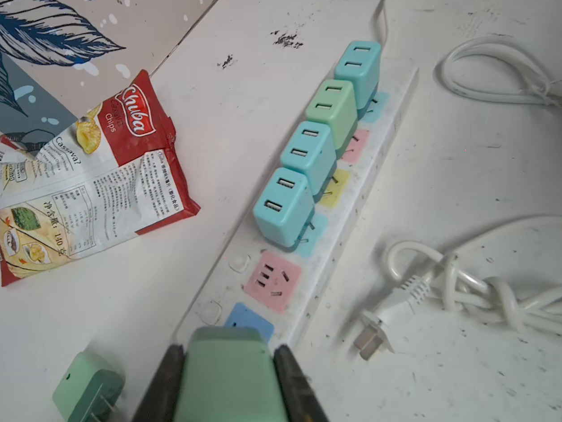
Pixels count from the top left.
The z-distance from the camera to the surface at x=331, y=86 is 242mm.
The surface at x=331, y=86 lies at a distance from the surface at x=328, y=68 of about 141mm.
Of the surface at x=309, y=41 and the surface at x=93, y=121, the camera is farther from the surface at x=309, y=41.
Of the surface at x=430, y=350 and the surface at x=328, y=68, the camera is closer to the surface at x=430, y=350.
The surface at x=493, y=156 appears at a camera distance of 266mm.
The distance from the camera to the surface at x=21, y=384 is 275mm.
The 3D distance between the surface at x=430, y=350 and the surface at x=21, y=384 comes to 364mm.
